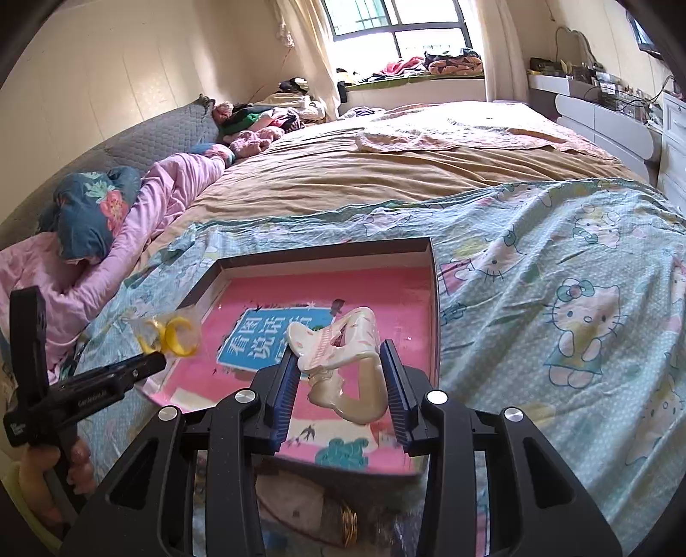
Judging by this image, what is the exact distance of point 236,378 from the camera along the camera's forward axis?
9.20 inches

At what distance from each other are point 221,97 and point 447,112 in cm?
217.3

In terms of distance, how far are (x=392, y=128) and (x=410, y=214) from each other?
703 mm

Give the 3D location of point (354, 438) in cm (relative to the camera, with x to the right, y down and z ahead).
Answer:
(1.0, 11.4, 16.7)

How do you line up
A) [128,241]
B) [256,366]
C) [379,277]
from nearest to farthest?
[256,366] → [379,277] → [128,241]

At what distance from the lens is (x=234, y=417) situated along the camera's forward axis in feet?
0.214

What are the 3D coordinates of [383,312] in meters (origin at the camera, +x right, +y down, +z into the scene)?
(0.042, 0.030, 0.252)

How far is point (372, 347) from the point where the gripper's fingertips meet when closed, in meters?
0.025

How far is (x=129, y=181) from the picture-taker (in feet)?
1.942

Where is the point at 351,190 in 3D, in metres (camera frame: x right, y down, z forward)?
(0.022, -0.186, 0.513)

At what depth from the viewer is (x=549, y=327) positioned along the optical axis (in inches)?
6.83

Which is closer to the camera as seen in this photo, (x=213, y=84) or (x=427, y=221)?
(x=427, y=221)

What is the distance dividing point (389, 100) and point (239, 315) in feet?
8.831

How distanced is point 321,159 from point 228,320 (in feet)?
2.114

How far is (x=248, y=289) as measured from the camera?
0.347 m

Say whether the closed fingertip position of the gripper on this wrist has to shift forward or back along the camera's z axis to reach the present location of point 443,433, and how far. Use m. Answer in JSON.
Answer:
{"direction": "back", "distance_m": 0.070}

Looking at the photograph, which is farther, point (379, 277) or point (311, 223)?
point (311, 223)

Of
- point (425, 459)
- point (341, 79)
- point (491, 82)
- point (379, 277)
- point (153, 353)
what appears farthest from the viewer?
point (341, 79)

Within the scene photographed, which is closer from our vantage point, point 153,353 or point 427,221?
point 153,353

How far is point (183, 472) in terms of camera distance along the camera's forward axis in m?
0.050

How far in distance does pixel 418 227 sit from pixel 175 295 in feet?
1.372

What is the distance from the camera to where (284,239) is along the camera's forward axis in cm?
43.0

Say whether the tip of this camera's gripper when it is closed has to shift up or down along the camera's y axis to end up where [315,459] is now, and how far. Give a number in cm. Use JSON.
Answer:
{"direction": "down", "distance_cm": 9.2}

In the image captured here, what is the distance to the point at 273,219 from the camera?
504 millimetres

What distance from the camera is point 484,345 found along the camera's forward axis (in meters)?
0.183

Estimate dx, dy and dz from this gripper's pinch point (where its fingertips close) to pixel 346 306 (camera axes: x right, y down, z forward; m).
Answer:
(0.005, -0.012, 0.143)

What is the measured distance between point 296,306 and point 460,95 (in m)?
2.716
